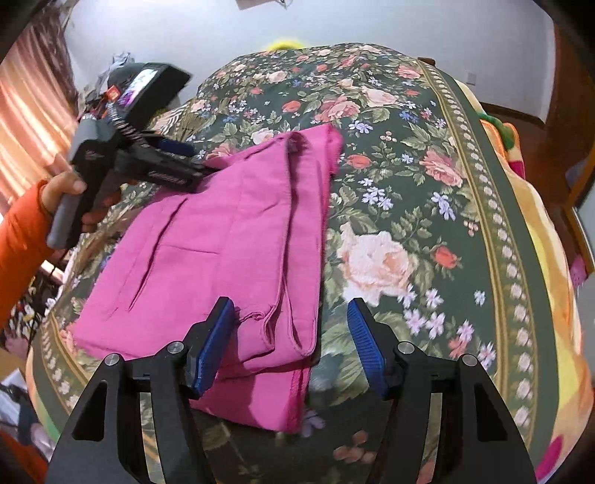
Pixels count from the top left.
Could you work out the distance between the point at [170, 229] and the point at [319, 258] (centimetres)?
Approx. 12 centimeters
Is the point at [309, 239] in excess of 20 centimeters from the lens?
No
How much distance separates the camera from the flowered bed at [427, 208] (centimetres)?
Approx. 16 centimeters
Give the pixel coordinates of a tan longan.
I can't tell, because I don't see any tan longan.
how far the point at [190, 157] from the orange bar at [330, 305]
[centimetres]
I don't see the orange bar anywhere in the frame.
